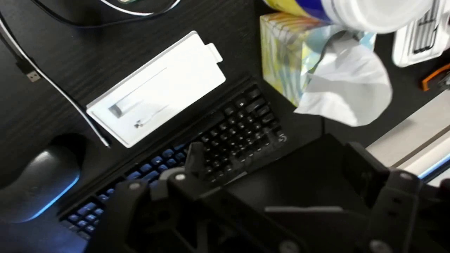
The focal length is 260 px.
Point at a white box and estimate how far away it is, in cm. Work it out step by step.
Location: (183, 84)
Edge pixels: (105, 128), (212, 53)
Size in pixels = √((212 − 105)² + (128 − 53)²) = 131 px
Real size ≈ 21.6 cm
Depth = focal length × real size / size in pixels = 260 × 21.6 / 131 = 42.9 cm
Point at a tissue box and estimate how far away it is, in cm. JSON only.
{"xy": [284, 56], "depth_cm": 37.0}
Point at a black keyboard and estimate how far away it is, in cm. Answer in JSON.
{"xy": [235, 130], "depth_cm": 47.0}
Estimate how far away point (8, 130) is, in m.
0.386
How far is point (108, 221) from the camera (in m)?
0.089
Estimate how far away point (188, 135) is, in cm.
45.2
